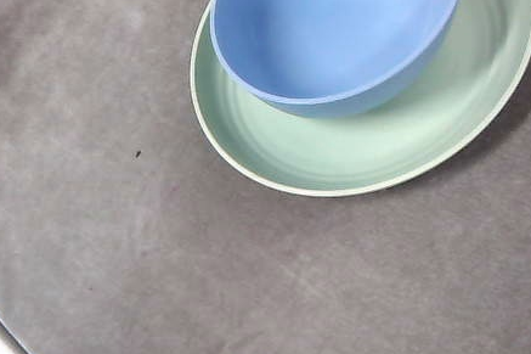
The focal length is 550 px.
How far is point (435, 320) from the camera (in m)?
0.279
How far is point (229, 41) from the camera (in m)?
0.313
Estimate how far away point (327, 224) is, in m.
0.317
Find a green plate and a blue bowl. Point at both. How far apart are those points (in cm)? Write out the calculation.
Green plate: at (366, 152), depth ≈ 31.5 cm
Blue bowl: at (326, 37), depth ≈ 34.1 cm
Difference across the image ≈ 7.8 cm
Depth difference = 34.1 - 31.5 = 2.6 cm
Distance = √(difference across the image² + depth difference²) = √(7.8² + 2.6²) = 8.2 cm
